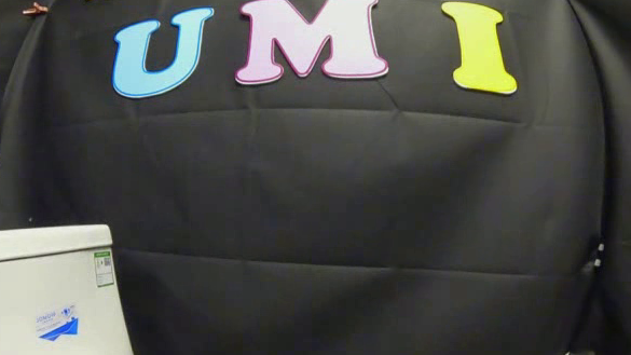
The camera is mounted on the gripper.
Question: For this image, determine the depth of the spot at (278, 62).
Answer: 844 mm.

Question: distance from camera to the spot at (487, 97)?
Answer: 777 mm.

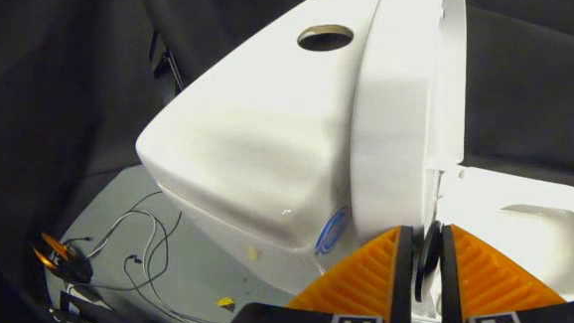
Question: For this image, determine the depth of the spot at (417, 219).
Answer: 139 mm.

Question: distance from camera to the spot at (226, 183)?
Answer: 190 mm.

